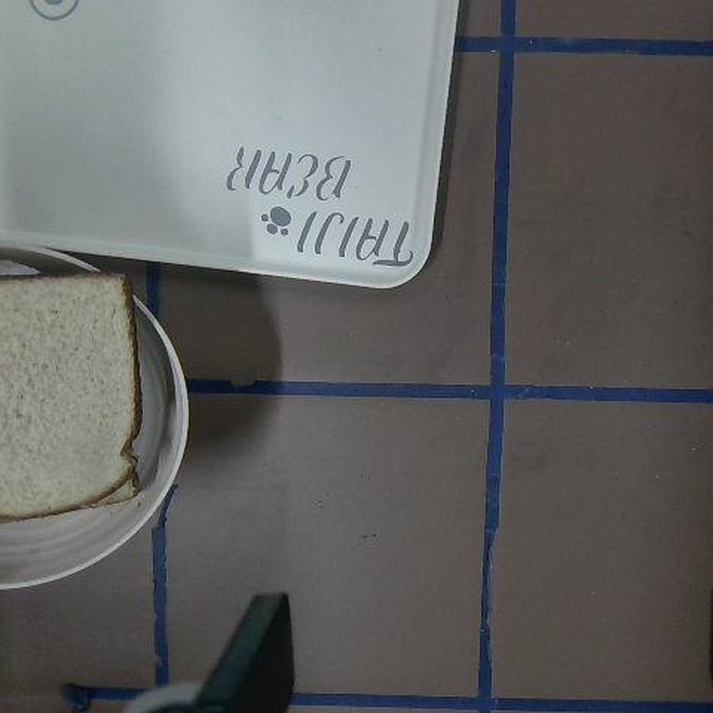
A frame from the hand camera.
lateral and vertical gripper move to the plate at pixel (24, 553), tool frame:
30.1 cm to the left, then 11.1 cm down
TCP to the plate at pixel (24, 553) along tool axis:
29.9 cm
